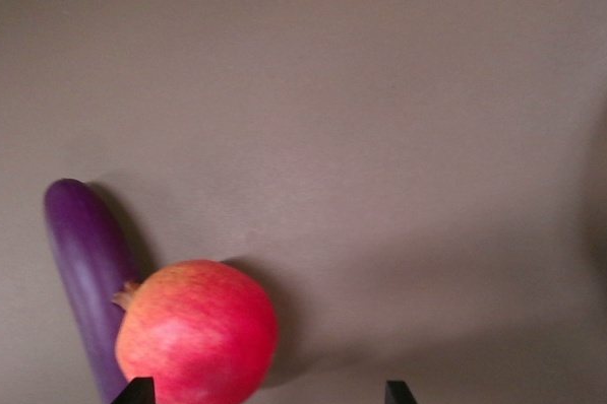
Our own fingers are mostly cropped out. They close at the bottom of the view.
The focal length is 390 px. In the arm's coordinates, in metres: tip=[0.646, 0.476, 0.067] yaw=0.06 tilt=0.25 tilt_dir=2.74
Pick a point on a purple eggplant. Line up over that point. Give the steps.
Purple eggplant: pixel (89, 248)
Spot straight below the gripper: (307, 345)
Error right in the image ≈ -0.116 m
Error up in the image ≈ 0.059 m
Image right, in the arm's axes = (cos(yaw), sin(yaw)) = (cos(0.06), sin(0.06)) = (0.998, 0.060)
Image up, in the arm's axes = (-sin(yaw), cos(yaw)) = (-0.060, 0.998)
Move = error right × image right + error up × image up = -0.116 × (0.998, 0.060) + 0.059 × (-0.060, 0.998) = (-0.119, 0.052) m
New position = tip + move = (0.646, 0.476) + (-0.119, 0.052) = (0.527, 0.528) m
Distance to move = √((-0.119)² + 0.052²) = 0.130 m
Lined up before moving (within 0.02 m)? 0.130 ≥ 0.02, so no
